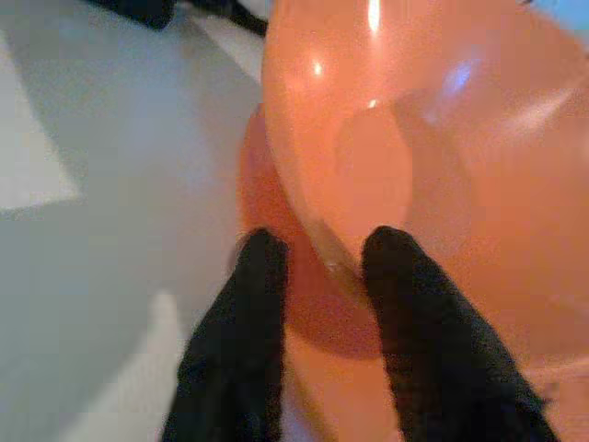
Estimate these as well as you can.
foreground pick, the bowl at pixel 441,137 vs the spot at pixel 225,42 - the bowl at pixel 441,137
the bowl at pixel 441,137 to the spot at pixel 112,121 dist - 16.1 cm
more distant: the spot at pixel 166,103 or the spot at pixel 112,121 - the spot at pixel 166,103
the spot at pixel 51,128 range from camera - 13.1 cm
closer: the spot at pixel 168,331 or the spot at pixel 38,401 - the spot at pixel 38,401
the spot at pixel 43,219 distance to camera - 11.1 cm
